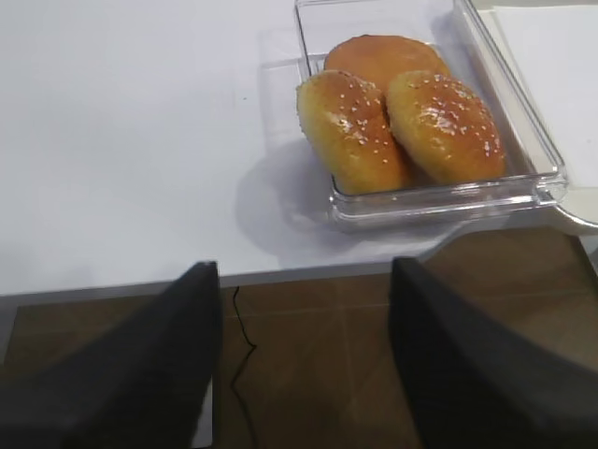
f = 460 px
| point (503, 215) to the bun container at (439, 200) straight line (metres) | 0.047 |
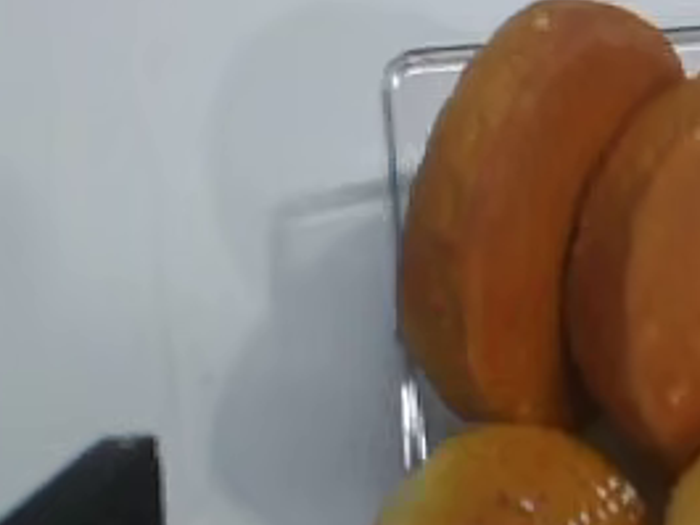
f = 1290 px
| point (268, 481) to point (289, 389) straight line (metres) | 0.024 |
